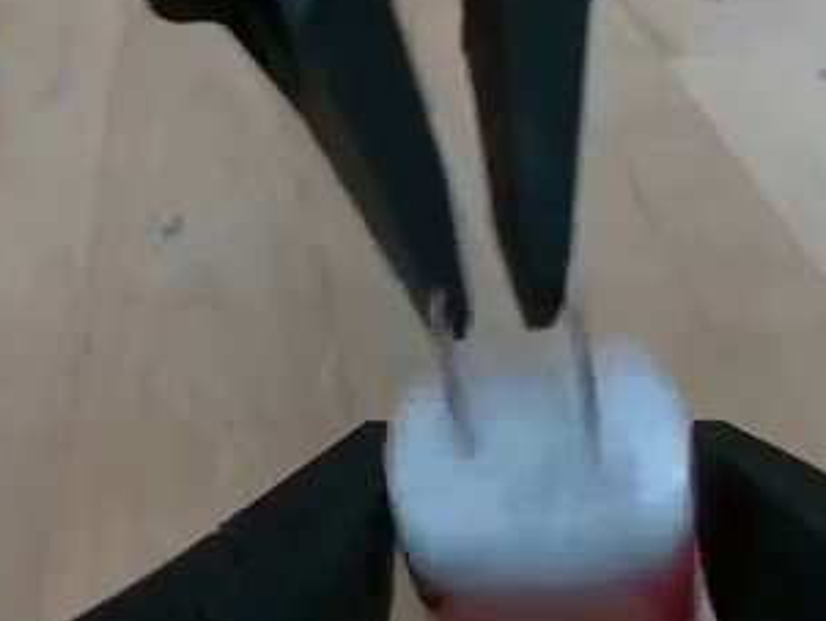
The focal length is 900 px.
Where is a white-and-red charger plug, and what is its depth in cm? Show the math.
Position in the image: (541, 526)
Edge pixels: (410, 565), (696, 511)
Span in the image = √((696 − 410)² + (565 − 511)²) = 291 px
True span ≈ 2.8 cm
Distance from the camera = focal length × true span ÷ span in the image = 900 × 2.8 ÷ 291 = 8.7 cm
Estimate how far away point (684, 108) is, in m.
0.22
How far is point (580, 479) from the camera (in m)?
0.09
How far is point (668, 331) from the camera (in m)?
0.16
